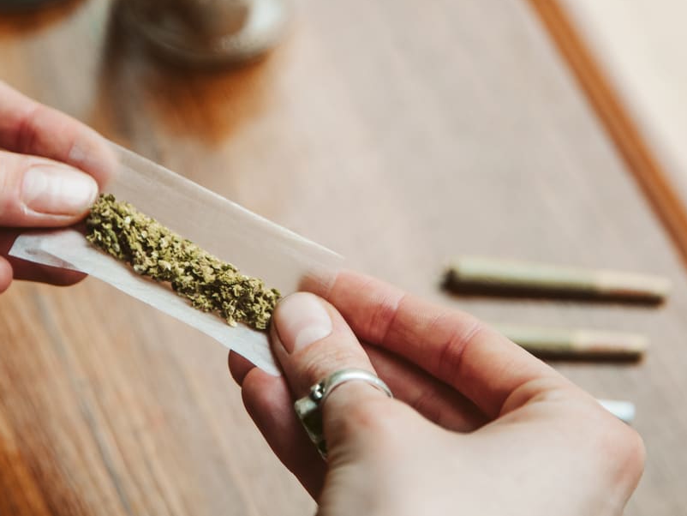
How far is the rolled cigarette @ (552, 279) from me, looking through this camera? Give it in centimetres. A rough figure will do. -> 41
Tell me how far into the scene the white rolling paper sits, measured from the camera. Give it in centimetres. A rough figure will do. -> 37
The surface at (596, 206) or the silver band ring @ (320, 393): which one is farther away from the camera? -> surface at (596, 206)
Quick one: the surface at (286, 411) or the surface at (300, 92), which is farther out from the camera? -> surface at (300, 92)
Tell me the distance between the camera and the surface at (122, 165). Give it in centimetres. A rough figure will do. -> 37
